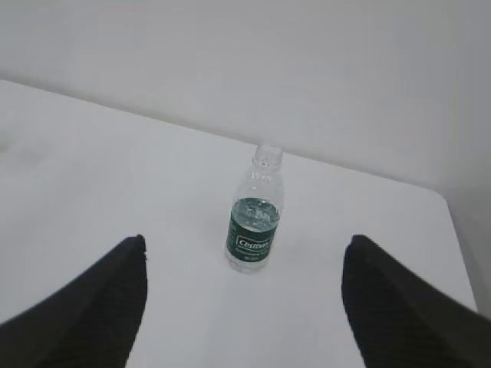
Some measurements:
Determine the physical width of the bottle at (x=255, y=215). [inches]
2.3 inches
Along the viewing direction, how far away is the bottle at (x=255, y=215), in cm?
42.4 centimeters
